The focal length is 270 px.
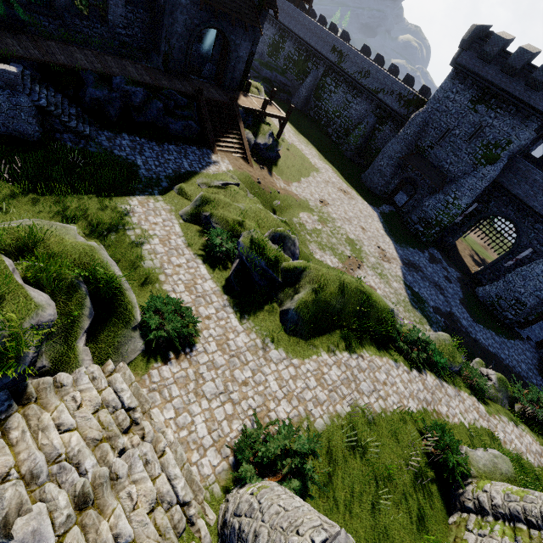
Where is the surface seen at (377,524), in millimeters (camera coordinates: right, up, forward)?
(3087, -7401, 7934)

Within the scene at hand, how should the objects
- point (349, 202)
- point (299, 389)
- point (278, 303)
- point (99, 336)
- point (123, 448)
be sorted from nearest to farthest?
1. point (123, 448)
2. point (99, 336)
3. point (299, 389)
4. point (278, 303)
5. point (349, 202)

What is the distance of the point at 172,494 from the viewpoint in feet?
19.8

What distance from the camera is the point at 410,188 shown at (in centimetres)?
4016

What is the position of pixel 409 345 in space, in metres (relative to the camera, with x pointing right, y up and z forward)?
(7.24, -3.90, 14.26)

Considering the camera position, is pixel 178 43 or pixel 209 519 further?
pixel 178 43

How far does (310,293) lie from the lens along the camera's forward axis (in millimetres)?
12000

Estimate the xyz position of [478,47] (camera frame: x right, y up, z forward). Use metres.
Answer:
(19.42, 21.01, 25.42)

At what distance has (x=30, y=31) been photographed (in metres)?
16.5

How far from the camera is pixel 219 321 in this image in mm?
10375

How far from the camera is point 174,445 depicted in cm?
698

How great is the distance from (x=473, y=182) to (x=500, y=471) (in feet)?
89.7

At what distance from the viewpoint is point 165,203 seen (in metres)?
14.0

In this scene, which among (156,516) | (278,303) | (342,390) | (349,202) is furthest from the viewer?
(349,202)

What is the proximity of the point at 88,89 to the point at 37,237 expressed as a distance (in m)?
12.5

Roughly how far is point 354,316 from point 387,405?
3901 mm

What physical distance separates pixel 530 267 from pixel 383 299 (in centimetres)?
2137

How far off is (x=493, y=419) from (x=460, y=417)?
305 centimetres

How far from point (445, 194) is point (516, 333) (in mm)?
15826

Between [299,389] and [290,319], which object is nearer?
[299,389]

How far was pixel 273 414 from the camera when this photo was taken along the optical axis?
877cm

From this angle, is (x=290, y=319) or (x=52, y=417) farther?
(x=290, y=319)

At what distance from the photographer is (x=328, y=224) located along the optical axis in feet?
79.5
